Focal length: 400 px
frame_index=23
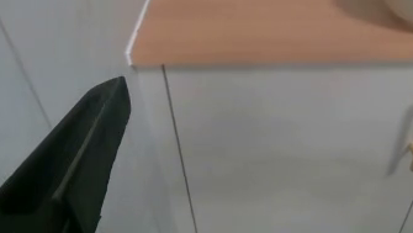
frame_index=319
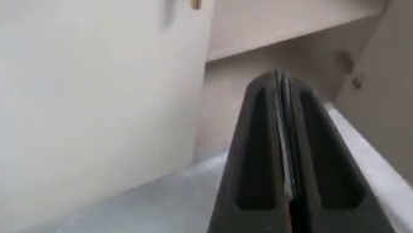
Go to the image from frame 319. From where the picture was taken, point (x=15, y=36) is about 404 millimetres away.
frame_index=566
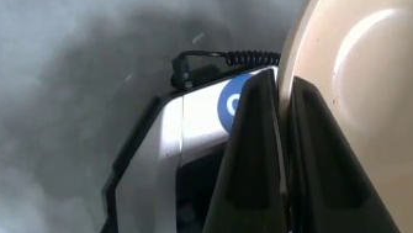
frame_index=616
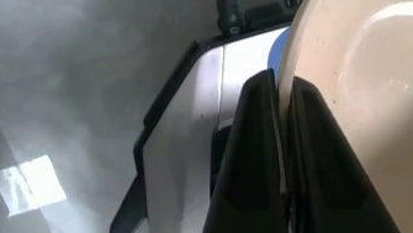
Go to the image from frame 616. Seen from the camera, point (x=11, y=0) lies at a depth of 638 millimetres.
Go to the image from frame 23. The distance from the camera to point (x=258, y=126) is 560 millimetres.
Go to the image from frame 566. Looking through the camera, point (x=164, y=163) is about 596 millimetres away.
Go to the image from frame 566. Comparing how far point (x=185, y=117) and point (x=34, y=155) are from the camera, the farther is point (x=34, y=155).
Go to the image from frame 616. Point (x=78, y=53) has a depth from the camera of 679 millimetres.
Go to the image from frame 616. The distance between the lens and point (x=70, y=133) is 734 millimetres.
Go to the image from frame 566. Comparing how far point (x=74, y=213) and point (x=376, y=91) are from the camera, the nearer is point (x=376, y=91).
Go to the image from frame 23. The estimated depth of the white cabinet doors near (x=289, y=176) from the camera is 648 millimetres.
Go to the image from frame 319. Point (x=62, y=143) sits 576 millimetres from the camera.
